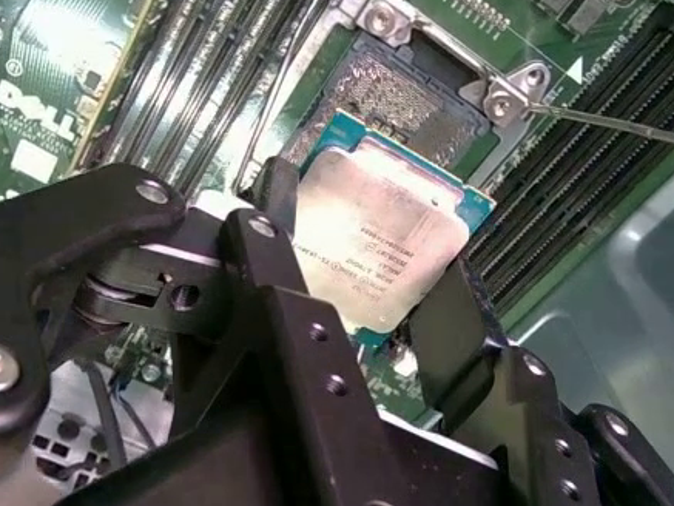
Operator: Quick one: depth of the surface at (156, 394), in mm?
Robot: Roughly 278mm.
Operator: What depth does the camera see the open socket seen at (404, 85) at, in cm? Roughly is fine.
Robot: 19cm, roughly.
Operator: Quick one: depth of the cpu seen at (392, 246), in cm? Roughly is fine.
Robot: Looks like 15cm.
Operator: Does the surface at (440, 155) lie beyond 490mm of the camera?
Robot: no
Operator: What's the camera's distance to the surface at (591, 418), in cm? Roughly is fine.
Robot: It's roughly 12cm from the lens.
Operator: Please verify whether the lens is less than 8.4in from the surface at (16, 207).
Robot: yes
